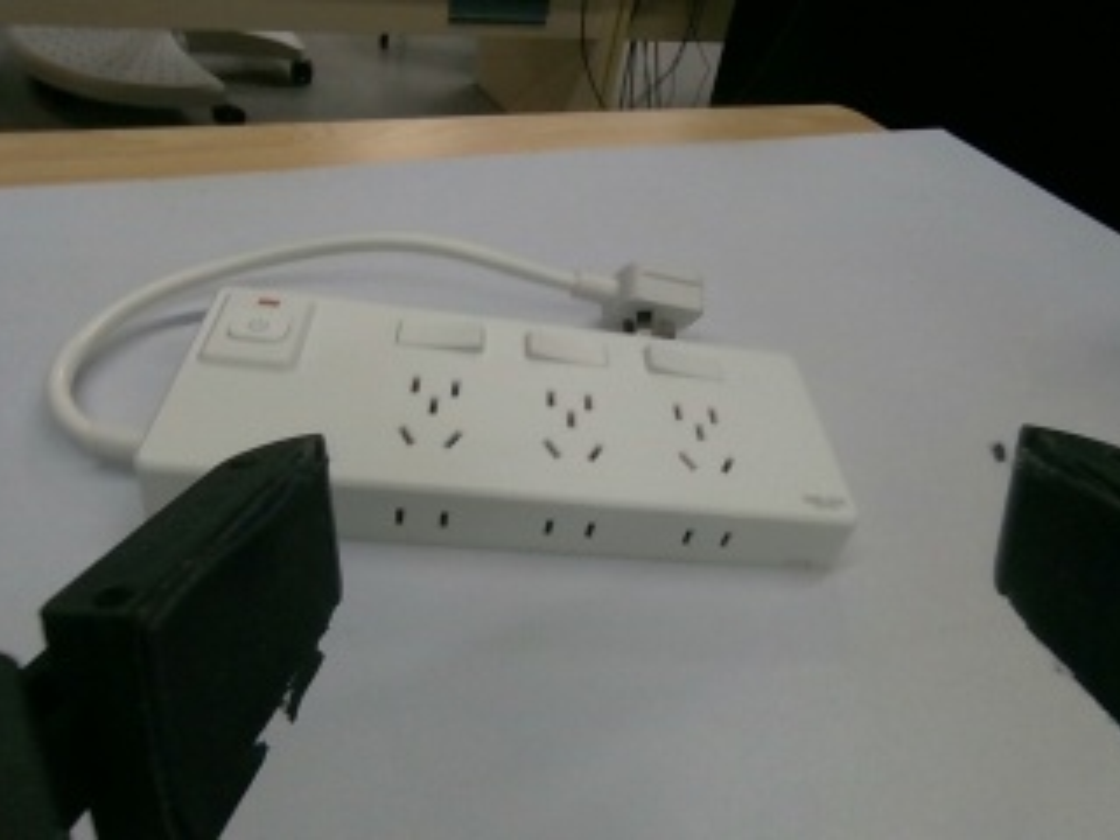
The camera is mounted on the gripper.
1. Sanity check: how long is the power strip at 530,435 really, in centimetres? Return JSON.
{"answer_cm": 21.0}
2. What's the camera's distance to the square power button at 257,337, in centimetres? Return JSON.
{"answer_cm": 24.2}
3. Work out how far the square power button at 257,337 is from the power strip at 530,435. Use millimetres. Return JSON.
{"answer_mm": 93}
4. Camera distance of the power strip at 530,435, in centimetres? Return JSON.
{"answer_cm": 23.9}
